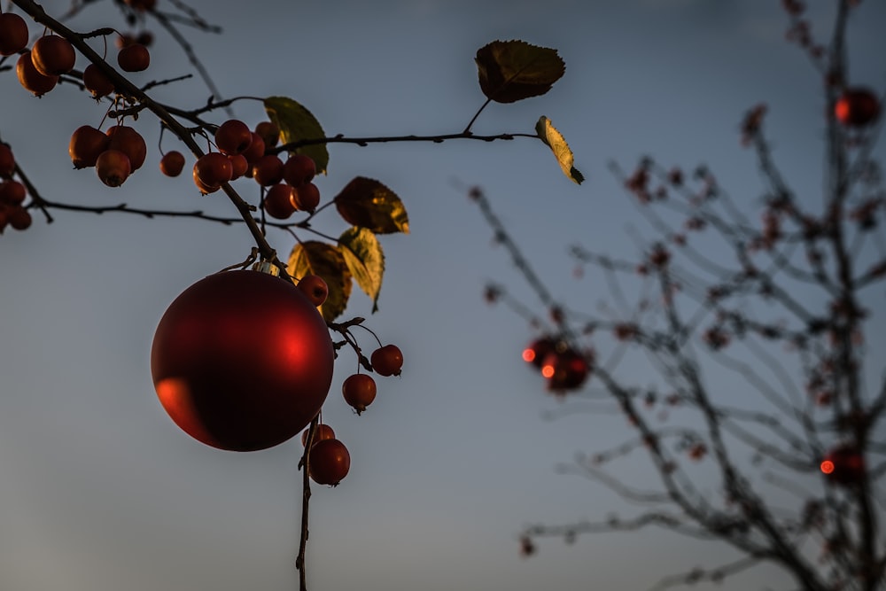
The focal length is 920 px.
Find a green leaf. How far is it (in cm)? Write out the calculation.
Position in the image: (516, 70)
Edges: (477, 71), (565, 68)
Span in the image = sqrt((565 - 477)**2 + (71 - 68)**2) = 88 px
Real span ~ 3.7 cm
Distance = focal length * real span / span in the image = 920 * 3.7 / 88 = 38.7 cm
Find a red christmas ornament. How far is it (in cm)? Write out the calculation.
Position in the image: (241, 360)
Edges: (154, 344), (331, 377)
Span in the image = sqrt((331 - 154)**2 + (377 - 344)**2) = 180 px
Real span ~ 6.3 cm
Distance = focal length * real span / span in the image = 920 * 6.3 / 180 = 32.2 cm
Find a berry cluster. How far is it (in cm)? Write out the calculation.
Position in the image: (254, 167)
Edges: (164, 154), (318, 190)
Span in the image = sqrt((318 - 164)**2 + (190 - 154)**2) = 158 px
Real span ~ 7.1 cm
Distance = focal length * real span / span in the image = 920 * 7.1 / 158 = 41.3 cm
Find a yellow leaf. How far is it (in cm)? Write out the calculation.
Position in the image: (558, 149)
Edges: (540, 118), (580, 183)
Span in the image = sqrt((580 - 540)**2 + (183 - 118)**2) = 76 px
Real span ~ 3.1 cm
Distance = focal length * real span / span in the image = 920 * 3.1 / 76 = 37.5 cm
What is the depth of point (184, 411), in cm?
32.1
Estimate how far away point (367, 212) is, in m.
0.438
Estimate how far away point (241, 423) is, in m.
0.321
